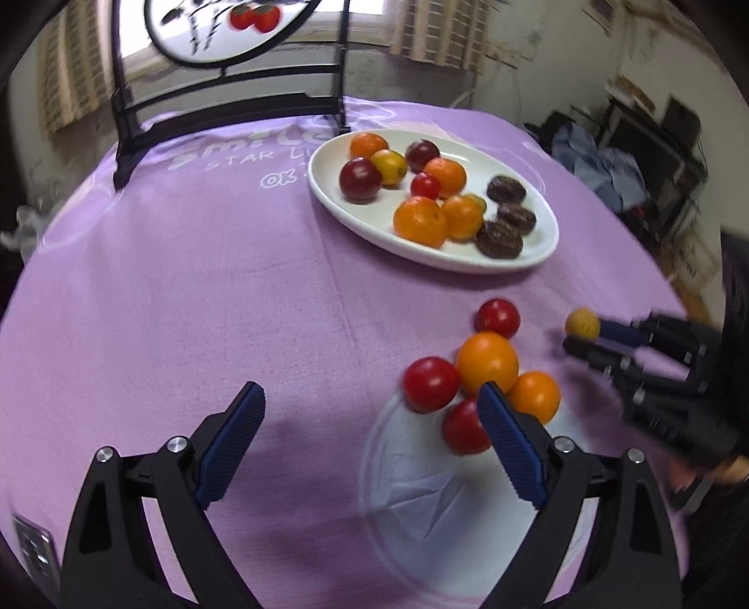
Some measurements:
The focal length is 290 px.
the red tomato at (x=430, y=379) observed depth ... 142 mm
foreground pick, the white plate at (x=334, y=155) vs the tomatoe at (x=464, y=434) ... the tomatoe
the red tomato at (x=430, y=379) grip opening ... 29 mm
